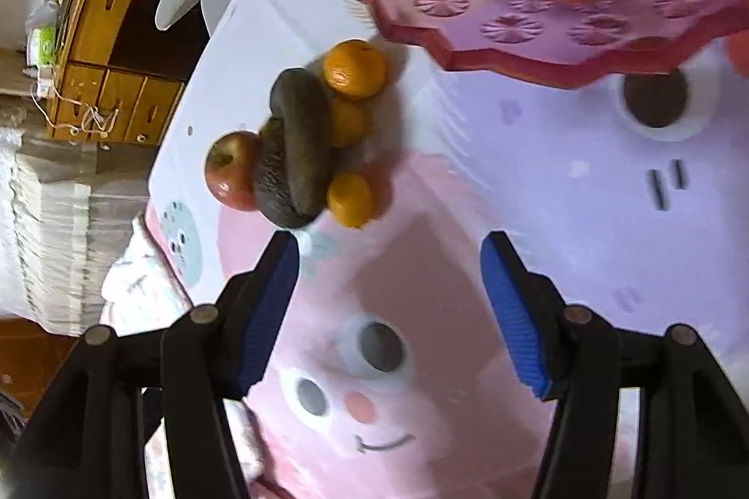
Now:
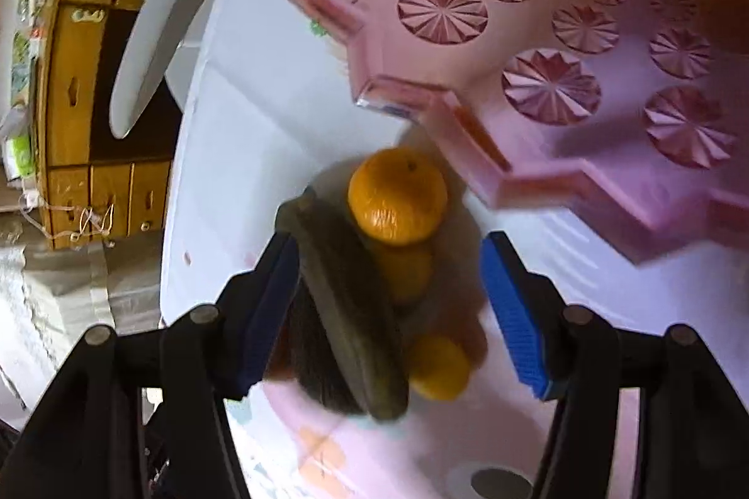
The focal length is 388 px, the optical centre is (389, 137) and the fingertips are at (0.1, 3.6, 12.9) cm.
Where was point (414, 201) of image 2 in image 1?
[362, 67]
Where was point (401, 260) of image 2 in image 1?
[345, 109]
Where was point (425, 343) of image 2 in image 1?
[347, 176]
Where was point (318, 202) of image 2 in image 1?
[305, 72]
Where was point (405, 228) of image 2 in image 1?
[353, 83]
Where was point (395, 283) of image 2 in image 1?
[338, 128]
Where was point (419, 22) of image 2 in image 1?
out of view
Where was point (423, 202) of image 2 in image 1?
[367, 70]
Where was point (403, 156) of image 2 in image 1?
[363, 44]
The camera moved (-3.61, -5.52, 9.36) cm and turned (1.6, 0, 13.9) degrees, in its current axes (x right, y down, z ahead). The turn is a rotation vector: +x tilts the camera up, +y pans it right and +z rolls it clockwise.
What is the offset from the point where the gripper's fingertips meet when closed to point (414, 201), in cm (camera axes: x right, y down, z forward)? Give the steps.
Same point in image 1: (362, 67)
Lens distortion: small
With the camera's turn undone = (362, 67) rotated by (-1.6, 0, -13.9) degrees = (347, 87)
Shift in y = 87 − 201 = -114 px
Pixels from centre = 87 − 137 = -50 px
Depth = (focal length × move down − pixels from centre × move ahead) / shift = (388 × (-5.52) − (-50) × 9.36) / (-114) = (-2141.76 − (-468)) / (-114) = -1673.76 / (-114) = 14.7 cm
Right of the camera = (x − centre x) × depth / focal length = (414 − 389) × 14.7 / 388 = 0.9 cm
Down from the camera = (y − centre y) × depth / focal length = (201 − 137) × 14.7 / 388 = 2.4 cm
Offset = (right, down, depth) − fingertips = (0.9, 2.4, 14.7) − (0.1, 3.6, 12.9) = (0.8, -1.2, 1.8) cm
Between the fingers? no
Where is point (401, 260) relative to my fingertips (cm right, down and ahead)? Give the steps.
Same point in image 1: (345, 109)
Lens distortion: small
With the camera's turn undone = (345, 109) rotated by (-1.6, 0, -13.9) degrees = (341, 131)
Shift in y = 131 − 260 = -129 px
Pixels from centre = 131 − 137 = -6 px
Depth = (focal length × move down − pixels from centre × move ahead) / shift = (388 × (-5.52) − (-6) × 9.36) / (-129) = (-2141.76 − (-56.16)) / (-129) = -2085.6 / (-129) = 16.2 cm
Right of the camera ≈ 0.5 cm
Down from the camera ≈ 5.3 cm
Offset = (right, down, depth) − fingertips = (0.5, 5.3, 16.2) − (0.1, 3.6, 12.9) = (0.4, 1.7, 3.3) cm
Between the fingers? no
